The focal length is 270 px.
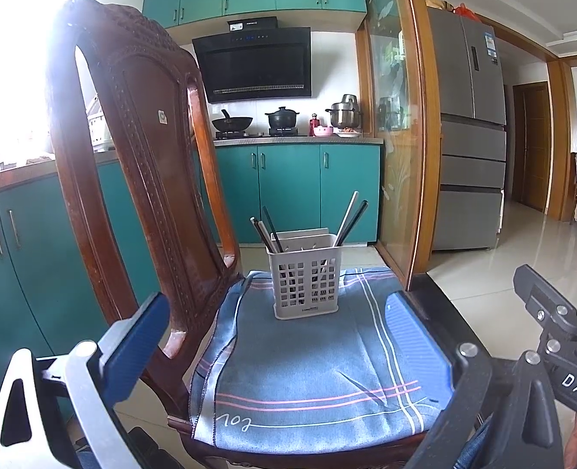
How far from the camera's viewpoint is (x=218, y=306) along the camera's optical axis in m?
0.473

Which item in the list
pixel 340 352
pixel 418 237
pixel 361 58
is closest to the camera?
pixel 340 352

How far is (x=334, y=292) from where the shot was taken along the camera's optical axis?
1.729 ft

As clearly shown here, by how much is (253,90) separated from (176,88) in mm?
1767

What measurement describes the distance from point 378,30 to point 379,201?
4.141ft

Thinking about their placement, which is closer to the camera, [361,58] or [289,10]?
[289,10]

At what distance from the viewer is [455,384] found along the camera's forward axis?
59 mm

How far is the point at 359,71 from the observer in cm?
191.9

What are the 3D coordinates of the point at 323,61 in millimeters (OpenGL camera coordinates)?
(322, 1484, -1931)

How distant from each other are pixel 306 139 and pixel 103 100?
5.090 ft

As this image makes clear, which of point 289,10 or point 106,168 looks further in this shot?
point 289,10

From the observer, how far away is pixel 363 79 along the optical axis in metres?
1.902

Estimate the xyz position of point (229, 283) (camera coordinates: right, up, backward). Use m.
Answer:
(-0.125, -0.104, -0.549)

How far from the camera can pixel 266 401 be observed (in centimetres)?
32.3

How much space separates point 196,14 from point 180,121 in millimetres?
1832

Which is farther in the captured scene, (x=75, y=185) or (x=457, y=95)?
(x=457, y=95)

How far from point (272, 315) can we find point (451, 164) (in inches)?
65.18

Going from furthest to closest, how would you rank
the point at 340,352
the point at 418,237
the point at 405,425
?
the point at 418,237, the point at 340,352, the point at 405,425

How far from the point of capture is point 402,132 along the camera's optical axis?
1341 millimetres

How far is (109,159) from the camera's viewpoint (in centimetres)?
79.7

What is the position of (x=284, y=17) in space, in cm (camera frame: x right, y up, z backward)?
(-0.8, 166.9, -154.8)

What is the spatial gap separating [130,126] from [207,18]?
1912mm

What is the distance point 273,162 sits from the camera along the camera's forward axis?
1720 millimetres
